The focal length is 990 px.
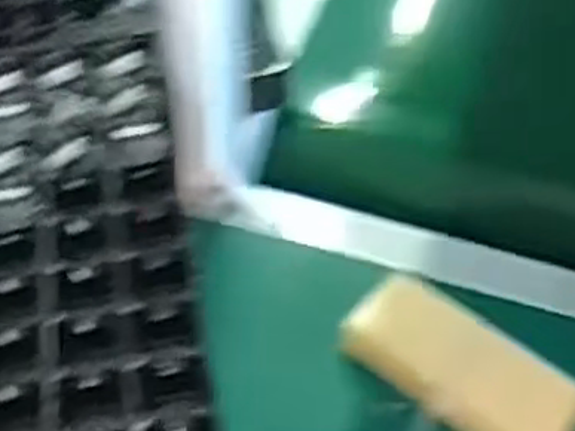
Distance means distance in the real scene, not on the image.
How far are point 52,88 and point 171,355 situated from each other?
205mm

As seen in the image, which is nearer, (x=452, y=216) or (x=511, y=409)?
(x=511, y=409)

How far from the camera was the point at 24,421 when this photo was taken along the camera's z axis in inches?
17.62

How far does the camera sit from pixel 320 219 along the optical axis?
2.209 ft

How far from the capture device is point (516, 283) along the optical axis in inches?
25.78

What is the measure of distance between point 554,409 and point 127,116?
0.281 metres

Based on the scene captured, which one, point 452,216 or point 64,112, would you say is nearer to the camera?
point 64,112

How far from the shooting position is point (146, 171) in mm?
542

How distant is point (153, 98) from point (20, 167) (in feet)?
0.291

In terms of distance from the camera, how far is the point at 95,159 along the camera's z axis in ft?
1.803

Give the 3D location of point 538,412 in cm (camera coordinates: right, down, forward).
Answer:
(12.7, 10.1, 52.5)

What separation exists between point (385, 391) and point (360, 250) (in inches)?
5.37

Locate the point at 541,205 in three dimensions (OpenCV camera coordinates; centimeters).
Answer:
(23.0, -0.9, 93.5)

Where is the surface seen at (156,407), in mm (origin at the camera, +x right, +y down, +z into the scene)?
(-60, 87, 446)

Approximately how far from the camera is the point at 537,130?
100.1 cm

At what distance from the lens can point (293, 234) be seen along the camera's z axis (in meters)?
0.663

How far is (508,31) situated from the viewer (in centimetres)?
98.8

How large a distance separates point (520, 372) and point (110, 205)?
23.2 cm

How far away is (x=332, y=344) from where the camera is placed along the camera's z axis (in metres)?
0.569
